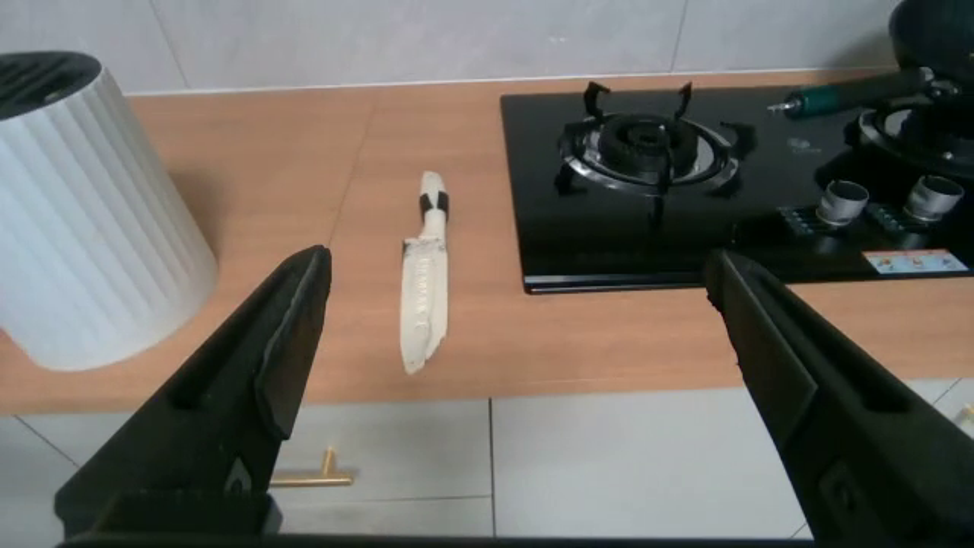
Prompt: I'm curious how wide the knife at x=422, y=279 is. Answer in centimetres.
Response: Approximately 3.7 cm.

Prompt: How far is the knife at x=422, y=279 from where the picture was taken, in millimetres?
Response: Approximately 394 mm.

